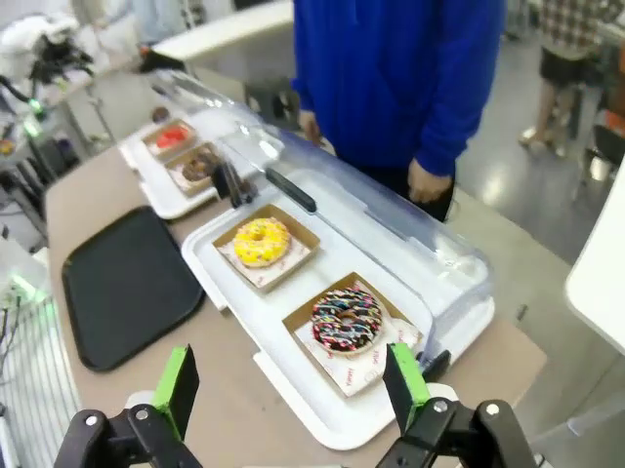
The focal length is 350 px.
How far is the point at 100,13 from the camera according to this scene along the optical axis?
2905 millimetres

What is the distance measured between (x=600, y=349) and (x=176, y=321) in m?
1.533

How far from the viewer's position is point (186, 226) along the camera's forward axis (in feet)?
2.200

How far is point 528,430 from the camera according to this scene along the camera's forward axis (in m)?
0.952

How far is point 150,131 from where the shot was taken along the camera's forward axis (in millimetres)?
927

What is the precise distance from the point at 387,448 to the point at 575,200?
197.7cm

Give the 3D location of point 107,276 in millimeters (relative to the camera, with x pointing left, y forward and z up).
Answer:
(404, 613, -70)

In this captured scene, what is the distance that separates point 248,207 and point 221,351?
0.277 meters

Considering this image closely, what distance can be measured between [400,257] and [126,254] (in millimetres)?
555

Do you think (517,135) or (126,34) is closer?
(517,135)

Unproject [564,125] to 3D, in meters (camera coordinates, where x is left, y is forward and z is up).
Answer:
(-1.691, 1.849, 0.779)

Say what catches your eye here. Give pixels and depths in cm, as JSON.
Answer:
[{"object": "sprinkled chocolate donut", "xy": [347, 320], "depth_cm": 44.5}, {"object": "black tray", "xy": [128, 285], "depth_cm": 59.1}, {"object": "yellow donut", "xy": [261, 241], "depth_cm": 55.9}]

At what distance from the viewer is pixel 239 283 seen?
553mm

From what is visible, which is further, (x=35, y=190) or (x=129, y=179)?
(x=35, y=190)

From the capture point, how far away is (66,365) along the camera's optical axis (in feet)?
2.095

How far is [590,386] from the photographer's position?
974mm

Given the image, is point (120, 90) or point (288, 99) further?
point (120, 90)

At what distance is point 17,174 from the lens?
184.2 cm
